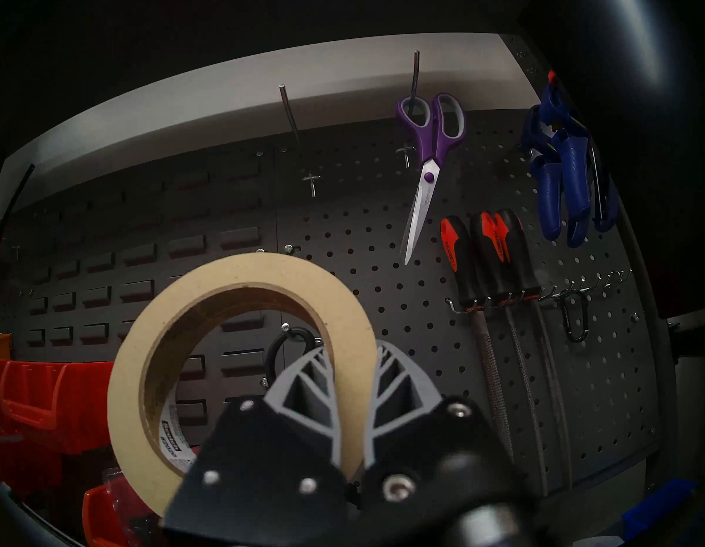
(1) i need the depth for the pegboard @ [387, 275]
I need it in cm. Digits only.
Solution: 33.1
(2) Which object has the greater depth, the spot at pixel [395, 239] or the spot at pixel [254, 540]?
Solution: spot at pixel [395, 239]
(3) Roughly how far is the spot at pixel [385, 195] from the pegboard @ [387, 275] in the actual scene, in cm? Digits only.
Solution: 10.6
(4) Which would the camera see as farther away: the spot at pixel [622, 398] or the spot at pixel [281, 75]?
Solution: spot at pixel [281, 75]
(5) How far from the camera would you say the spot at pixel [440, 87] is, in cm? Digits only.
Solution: 55.0
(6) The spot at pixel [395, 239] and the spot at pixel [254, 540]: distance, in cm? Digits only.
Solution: 32.1
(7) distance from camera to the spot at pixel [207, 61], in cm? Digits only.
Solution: 42.9
